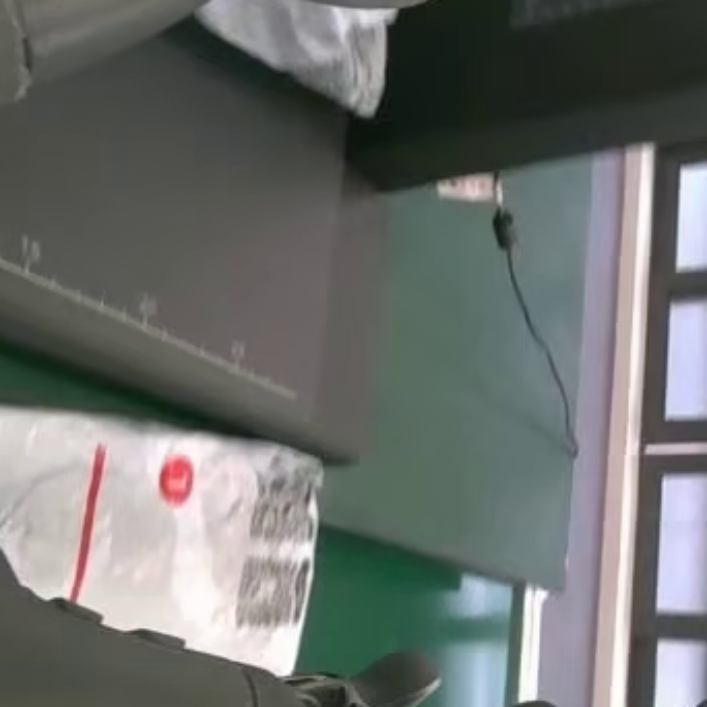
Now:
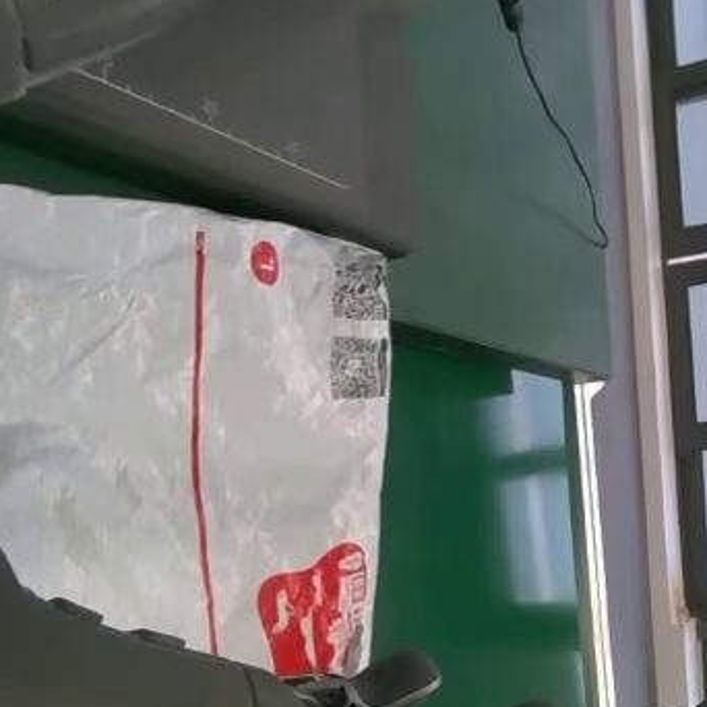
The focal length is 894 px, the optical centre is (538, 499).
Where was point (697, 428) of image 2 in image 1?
[656, 617]
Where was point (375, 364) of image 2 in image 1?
[291, 588]
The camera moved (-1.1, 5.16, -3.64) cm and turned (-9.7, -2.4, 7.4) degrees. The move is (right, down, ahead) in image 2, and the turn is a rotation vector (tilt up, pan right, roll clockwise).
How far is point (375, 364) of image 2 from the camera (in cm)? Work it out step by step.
Match in image 1: (291, 588)
Lens distortion: small
Without the rotation = (291, 588) rotated by (9.7, 2.4, -7.4) degrees = (336, 465)
Parallax in y = 465 - 364 = 101 px
Pixels from centre = 465 - 499 = -34 px
Depth = (focal length * move down - pixels from centre * move ahead) / parallax = (894 * 5.16 - (-34) * (-3.64)) / 101 = (4613.04 - 123.76) / 101 = 4489.28 / 101 = 44.4 cm
